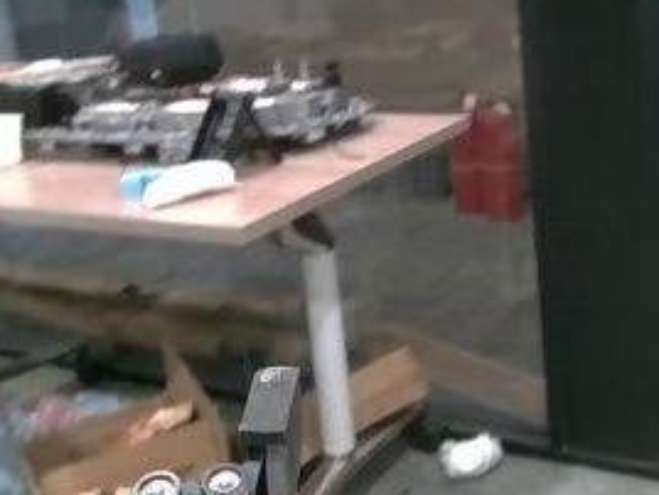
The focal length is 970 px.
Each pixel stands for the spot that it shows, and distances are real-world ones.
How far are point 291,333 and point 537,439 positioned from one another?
0.667 m

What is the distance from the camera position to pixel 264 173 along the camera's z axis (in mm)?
1568

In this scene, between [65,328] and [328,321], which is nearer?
[328,321]

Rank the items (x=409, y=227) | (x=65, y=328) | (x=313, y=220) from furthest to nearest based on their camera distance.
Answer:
(x=65, y=328) → (x=409, y=227) → (x=313, y=220)

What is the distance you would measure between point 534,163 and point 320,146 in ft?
1.386

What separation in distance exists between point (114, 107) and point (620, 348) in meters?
1.046

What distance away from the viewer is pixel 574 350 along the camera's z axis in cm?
191.4

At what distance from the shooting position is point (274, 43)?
7.208 ft

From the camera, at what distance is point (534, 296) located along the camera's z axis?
206.9 centimetres

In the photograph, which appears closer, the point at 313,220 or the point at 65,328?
the point at 313,220

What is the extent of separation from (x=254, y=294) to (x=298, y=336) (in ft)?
0.618

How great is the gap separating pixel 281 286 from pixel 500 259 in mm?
665

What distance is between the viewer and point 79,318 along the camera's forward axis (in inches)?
108.71

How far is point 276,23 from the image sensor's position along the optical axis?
7.137 feet

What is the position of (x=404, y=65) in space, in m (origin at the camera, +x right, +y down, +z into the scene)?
(0.158, -0.383, 2.016)

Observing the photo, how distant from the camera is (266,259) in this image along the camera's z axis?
262.3 cm

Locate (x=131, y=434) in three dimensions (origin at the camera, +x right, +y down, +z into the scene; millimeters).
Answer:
(-345, 326, 1801)

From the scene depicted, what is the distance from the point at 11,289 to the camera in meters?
2.950

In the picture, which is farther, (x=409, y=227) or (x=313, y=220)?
(x=409, y=227)

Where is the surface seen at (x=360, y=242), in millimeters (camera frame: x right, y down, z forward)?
(74, -14, 2272)

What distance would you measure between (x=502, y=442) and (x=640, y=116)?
2.566ft

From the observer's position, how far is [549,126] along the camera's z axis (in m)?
1.771

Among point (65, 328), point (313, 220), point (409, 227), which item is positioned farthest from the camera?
point (65, 328)
